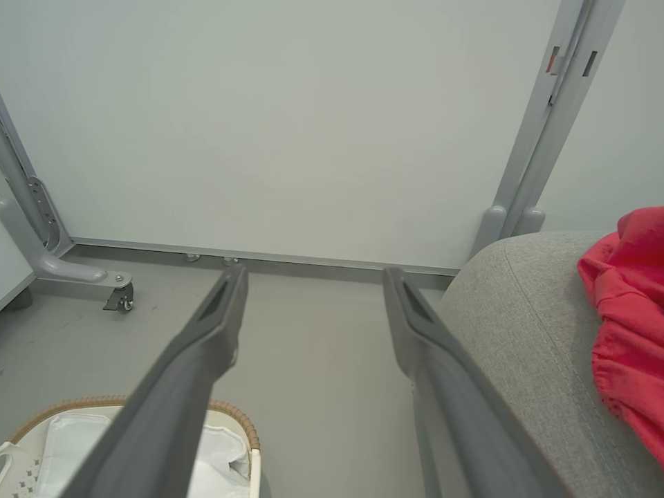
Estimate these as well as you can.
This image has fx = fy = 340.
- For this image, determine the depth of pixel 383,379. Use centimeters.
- 60.9 cm
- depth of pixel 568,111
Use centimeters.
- 55.6 cm
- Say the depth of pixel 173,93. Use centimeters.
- 56.7 cm
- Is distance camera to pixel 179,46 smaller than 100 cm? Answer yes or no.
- yes
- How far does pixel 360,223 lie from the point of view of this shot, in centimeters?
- 69.6 cm
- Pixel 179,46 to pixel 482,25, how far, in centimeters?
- 46.3 cm
